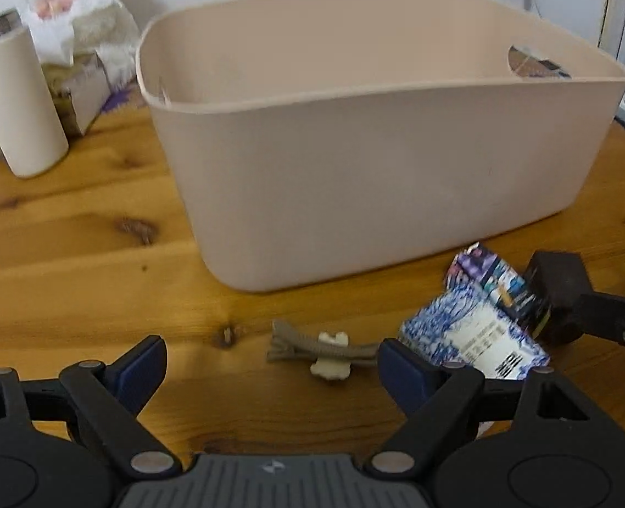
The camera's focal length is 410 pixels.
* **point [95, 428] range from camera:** 2.6 in
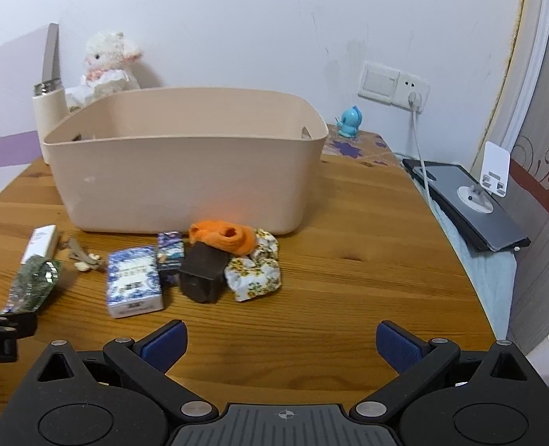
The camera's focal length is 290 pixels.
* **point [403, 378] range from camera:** 2.5 in
